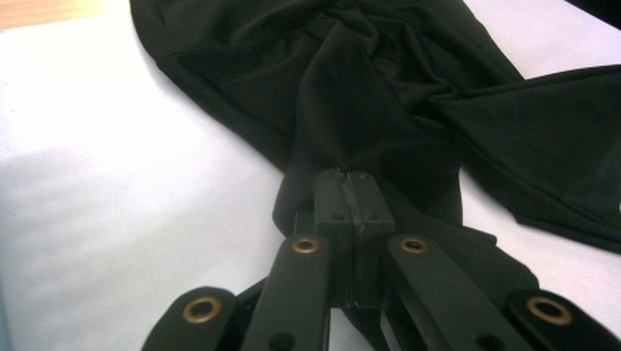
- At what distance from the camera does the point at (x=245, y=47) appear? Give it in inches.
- 9.8 inches
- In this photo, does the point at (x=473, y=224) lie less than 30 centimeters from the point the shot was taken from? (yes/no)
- yes
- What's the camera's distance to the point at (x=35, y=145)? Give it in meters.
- 0.186 meters
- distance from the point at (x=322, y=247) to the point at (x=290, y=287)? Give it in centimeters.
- 1.4 centimeters
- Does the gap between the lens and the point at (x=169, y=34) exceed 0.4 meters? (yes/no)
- no
